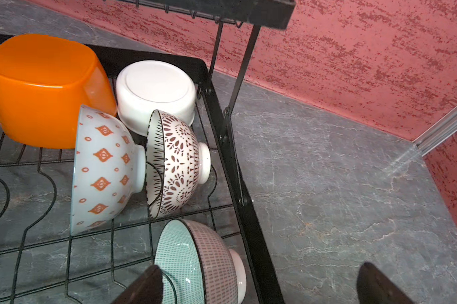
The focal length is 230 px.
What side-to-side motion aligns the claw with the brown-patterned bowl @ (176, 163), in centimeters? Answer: Left: 7.4 centimeters
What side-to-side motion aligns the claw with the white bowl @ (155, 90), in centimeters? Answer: Left: 13.3 centimeters
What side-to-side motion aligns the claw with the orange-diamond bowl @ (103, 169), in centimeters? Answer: Left: 12.6 centimeters
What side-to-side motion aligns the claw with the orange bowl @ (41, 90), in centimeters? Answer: Left: 21.1 centimeters
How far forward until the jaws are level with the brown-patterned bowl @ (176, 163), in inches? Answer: 4.9 inches
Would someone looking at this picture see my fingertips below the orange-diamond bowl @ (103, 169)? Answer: Yes
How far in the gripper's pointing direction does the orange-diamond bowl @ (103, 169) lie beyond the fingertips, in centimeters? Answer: 10.1 centimeters
